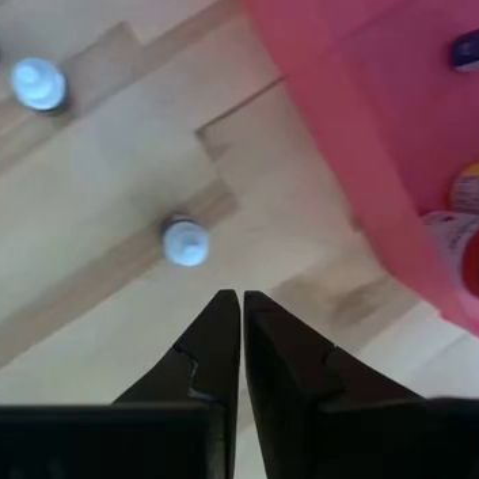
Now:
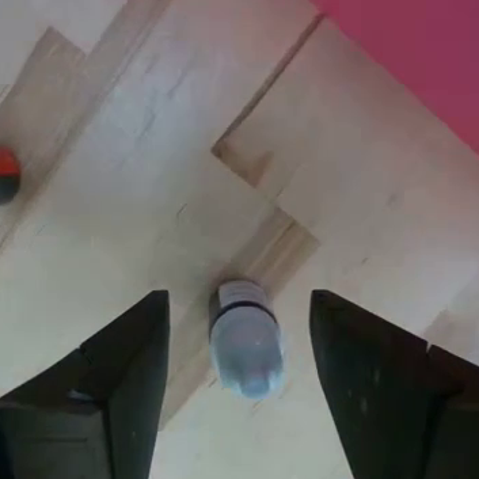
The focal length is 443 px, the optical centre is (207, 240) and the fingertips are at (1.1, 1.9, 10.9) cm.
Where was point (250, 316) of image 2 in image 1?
[192, 227]
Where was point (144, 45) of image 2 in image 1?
[176, 56]
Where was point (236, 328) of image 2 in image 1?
[182, 231]
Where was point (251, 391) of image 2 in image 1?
[184, 261]
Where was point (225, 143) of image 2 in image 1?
[204, 130]
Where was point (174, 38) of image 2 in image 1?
[195, 59]
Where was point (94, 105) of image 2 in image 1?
[134, 78]
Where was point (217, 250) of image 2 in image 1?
[178, 192]
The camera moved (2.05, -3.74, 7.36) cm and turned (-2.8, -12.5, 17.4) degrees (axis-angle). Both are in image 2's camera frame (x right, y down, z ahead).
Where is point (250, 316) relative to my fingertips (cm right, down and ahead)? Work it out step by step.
Match in image 1: (192, 227)
Lens distortion: small
With the camera's turn undone = (192, 227) rotated by (2.8, 12.5, -17.4) degrees = (282, 196)
Disparity in y = 196 − 316 = -120 px
Pixels from centre = 196 − 240 = -44 px
Depth = (focal length × move down − pixels from centre × move ahead) ÷ disparity = (443 × (-3.74) − (-44) × 7.36) ÷ (-120) = (-1656.82 − (-323.84)) ÷ (-120) = -1332.98 ÷ (-120) = 11.1 cm
Right of the camera = (x − centre x) × depth ÷ focal length = (250 − 207) × 11.1 ÷ 443 = 1.1 cm
Down from the camera = (y − centre y) × depth ÷ focal length = (316 − 240) × 11.1 ÷ 443 = 1.9 cm
Offset = (right, down, depth) − fingertips = (1.1, 1.9, 11.1) − (1.1, 1.9, 10.9) = (0.0, 0.0, 0.2) cm
Between the fingers? yes
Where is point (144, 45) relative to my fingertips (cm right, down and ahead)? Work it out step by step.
Match in image 1: (176, 56)
Lens distortion: small
With the camera's turn undone = (176, 56) rotated by (2.8, 12.5, -17.4) degrees = (214, 35)
Disparity in x = 214 − 144 = 70 px
Pixels from centre = 214 − 207 = 7 px
Depth = (focal length × move right − pixels from centre × move ahead) ÷ disparity = (443 × 2.05 − 7 × 7.36) ÷ 70 = (908.15 − 51.52) ÷ 70 = 856.63 ÷ 70 = 12.2 cm
Right of the camera = (x − centre x) × depth ÷ focal length = (144 − 207) × 12.2 ÷ 443 = -1.7 cm
Down from the camera = (y − centre y) × depth ÷ focal length = (45 − 240) × 12.2 ÷ 443 = -5.4 cm
Offset = (right, down, depth) − fingertips = (-1.7, -5.4, 12.2) − (1.1, 1.9, 10.9) = (-2.8, -7.3, 1.3) cm
Between the fingers? no
